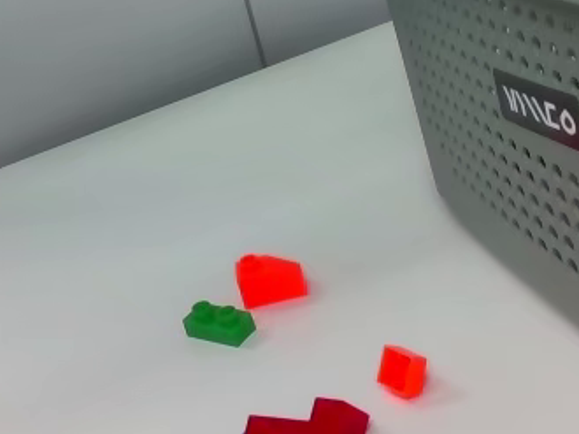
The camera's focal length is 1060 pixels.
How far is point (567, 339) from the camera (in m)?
0.443
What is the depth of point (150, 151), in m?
0.750
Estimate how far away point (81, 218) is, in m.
0.682
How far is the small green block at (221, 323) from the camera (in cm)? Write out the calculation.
Actual size: about 3.4 cm
Opposite edges: (187, 317), (252, 330)
Size in pixels = sqrt((252 - 187)^2 + (330 - 317)^2) = 66 px
Distance from the camera = focal length * actual size / size in pixels = 1060 * 3.4 / 66 = 54.6 cm
